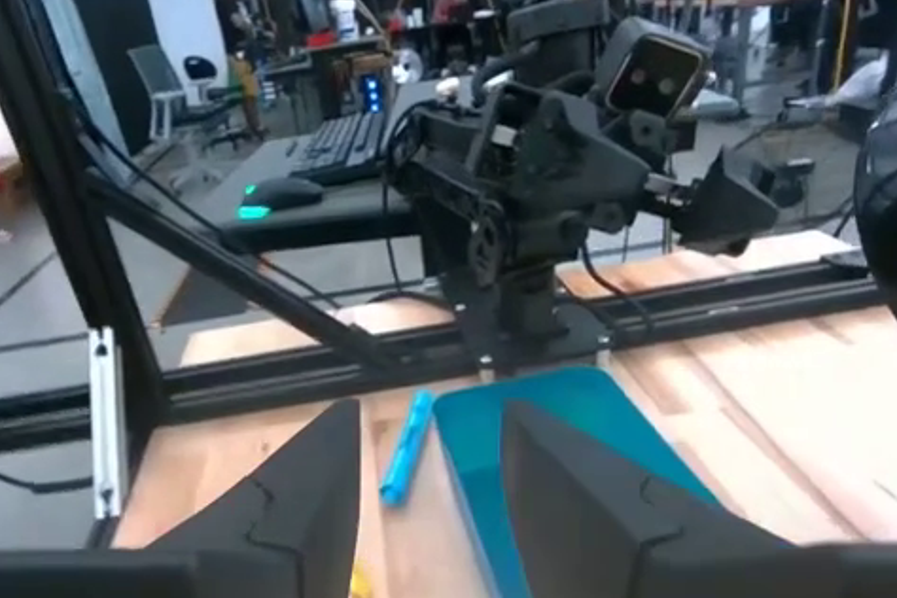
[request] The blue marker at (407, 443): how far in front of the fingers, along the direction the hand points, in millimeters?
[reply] Estimated 314 mm.
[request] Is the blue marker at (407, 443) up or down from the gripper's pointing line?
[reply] It's down in the gripper's frame.
